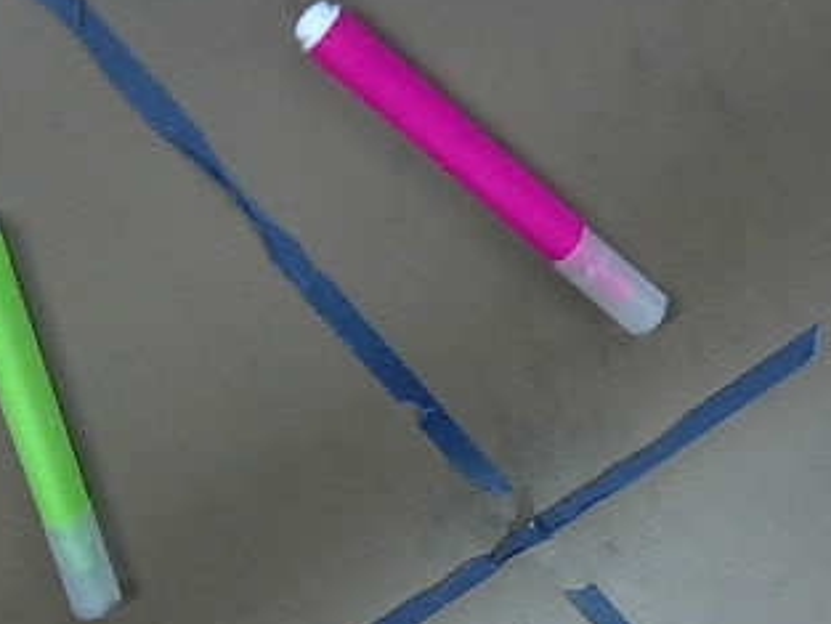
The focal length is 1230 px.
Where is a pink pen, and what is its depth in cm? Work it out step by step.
Location: (338, 41)
Endpoints: (307, 14), (658, 322)
Size in the image = √((658 − 307)² + (322 − 14)²) = 467 px
Real size ≈ 13.3 cm
Distance from the camera = focal length × real size / size in the image = 1230 × 13.3 / 467 = 35.0 cm
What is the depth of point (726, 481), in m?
0.404
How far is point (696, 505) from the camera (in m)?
0.407
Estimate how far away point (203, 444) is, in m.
0.380
